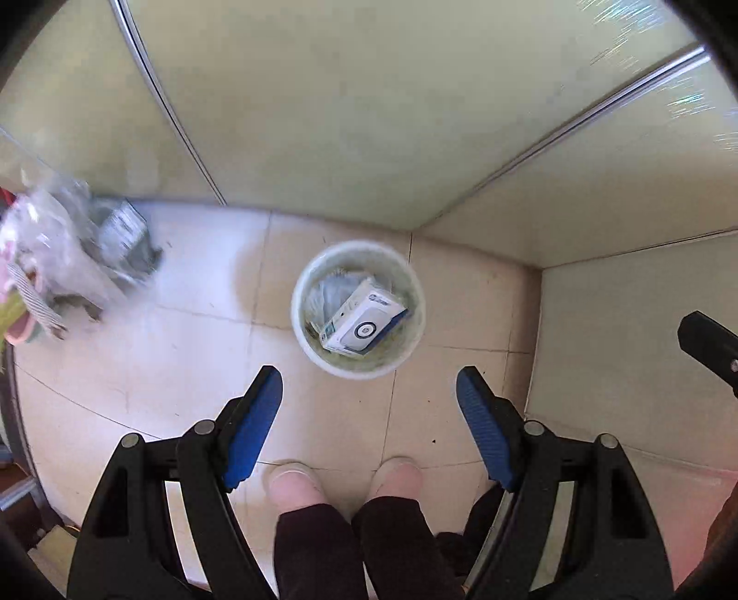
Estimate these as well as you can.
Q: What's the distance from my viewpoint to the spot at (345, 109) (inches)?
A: ~8.0 in
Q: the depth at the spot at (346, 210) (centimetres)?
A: ~44.4 cm
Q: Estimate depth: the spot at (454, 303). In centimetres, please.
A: ~56.5 cm
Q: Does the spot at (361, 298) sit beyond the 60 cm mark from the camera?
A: Nope
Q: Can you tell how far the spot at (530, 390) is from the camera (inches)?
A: ~22.2 in
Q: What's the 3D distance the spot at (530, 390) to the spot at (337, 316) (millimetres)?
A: ~498 mm
